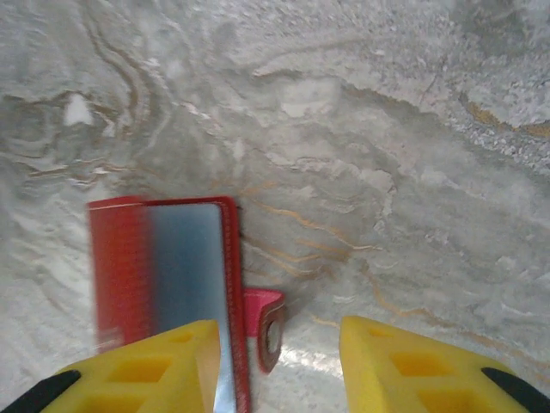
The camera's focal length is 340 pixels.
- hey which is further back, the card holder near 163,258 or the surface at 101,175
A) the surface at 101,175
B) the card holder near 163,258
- A
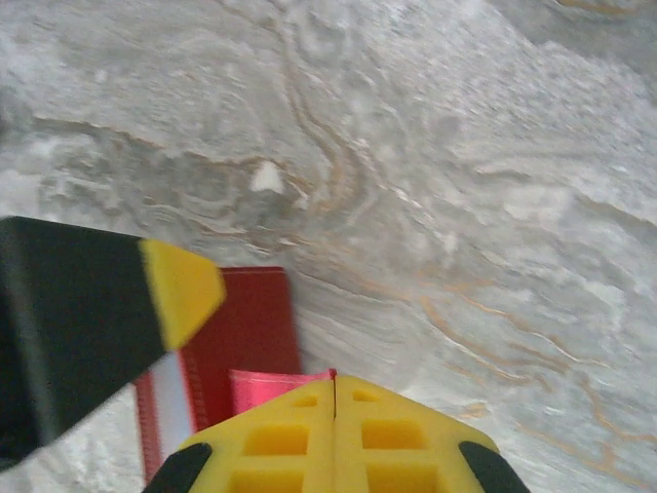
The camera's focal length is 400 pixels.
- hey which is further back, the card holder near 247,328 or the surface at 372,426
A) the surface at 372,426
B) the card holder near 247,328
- B
